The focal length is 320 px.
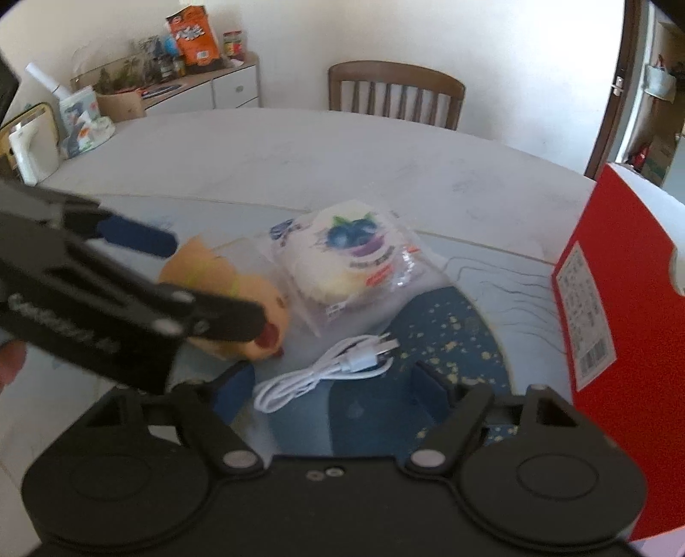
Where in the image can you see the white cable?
[326,371]

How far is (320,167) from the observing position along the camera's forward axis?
0.328 meters

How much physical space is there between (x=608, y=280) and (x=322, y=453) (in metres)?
0.189

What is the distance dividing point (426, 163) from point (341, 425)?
1.029ft

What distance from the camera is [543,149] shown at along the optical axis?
3.015ft

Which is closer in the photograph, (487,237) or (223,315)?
(223,315)

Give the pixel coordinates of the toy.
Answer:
[223,291]

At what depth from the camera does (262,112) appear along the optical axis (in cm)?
47.9

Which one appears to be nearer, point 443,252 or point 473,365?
point 473,365

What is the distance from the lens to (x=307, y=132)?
1.327 ft

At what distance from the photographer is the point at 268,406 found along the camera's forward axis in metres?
0.152

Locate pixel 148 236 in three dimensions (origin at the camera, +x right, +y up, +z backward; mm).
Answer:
(-111, 32, -163)

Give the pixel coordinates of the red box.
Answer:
[621, 279]

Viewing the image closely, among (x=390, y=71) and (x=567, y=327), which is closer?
(x=567, y=327)

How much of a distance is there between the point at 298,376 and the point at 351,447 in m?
0.044

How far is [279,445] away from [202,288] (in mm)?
85

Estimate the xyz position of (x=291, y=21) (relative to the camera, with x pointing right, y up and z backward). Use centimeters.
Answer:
(-15.5, 95.7, -82.1)

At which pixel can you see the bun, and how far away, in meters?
[347, 253], 0.176 meters

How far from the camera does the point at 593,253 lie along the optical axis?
15.9 cm

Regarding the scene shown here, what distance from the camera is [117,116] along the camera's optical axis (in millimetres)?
556

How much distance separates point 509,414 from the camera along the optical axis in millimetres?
80
